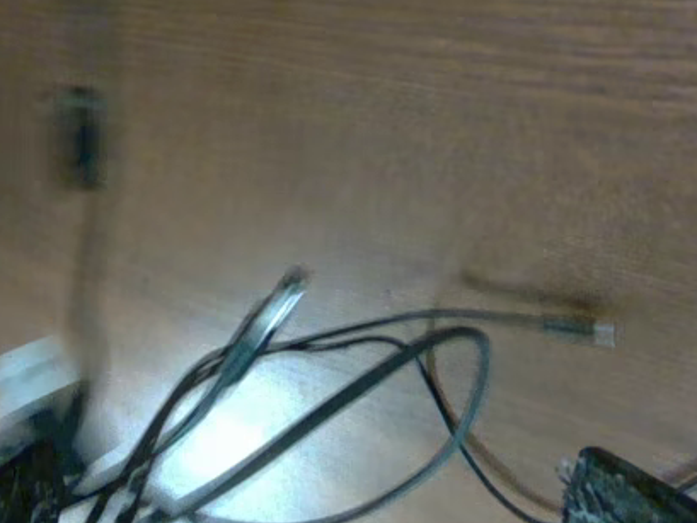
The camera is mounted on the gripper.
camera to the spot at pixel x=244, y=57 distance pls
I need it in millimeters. I'd estimate 317 mm.
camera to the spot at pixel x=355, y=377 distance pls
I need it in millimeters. I'd estimate 306 mm.
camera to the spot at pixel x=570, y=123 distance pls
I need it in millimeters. I'd estimate 235 mm.
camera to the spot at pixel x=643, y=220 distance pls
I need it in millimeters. I'd estimate 226 mm.
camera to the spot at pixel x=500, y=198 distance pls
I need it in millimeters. I'd estimate 254 mm.
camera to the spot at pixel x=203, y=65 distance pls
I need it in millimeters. I'd estimate 334 mm.
